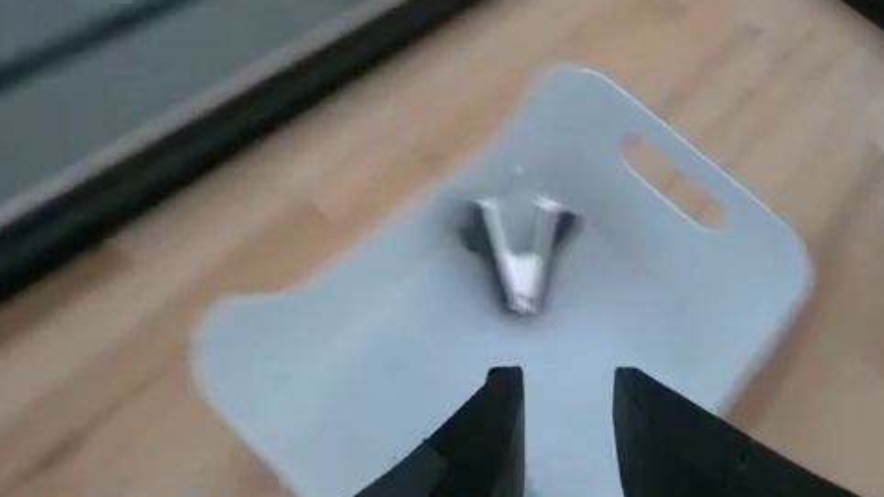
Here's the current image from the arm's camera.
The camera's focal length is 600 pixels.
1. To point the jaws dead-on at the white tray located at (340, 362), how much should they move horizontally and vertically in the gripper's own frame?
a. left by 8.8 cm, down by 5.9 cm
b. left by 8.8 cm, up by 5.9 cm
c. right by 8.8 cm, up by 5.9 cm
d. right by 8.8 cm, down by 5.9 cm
a.
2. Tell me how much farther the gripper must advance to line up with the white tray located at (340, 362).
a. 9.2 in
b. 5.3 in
b.
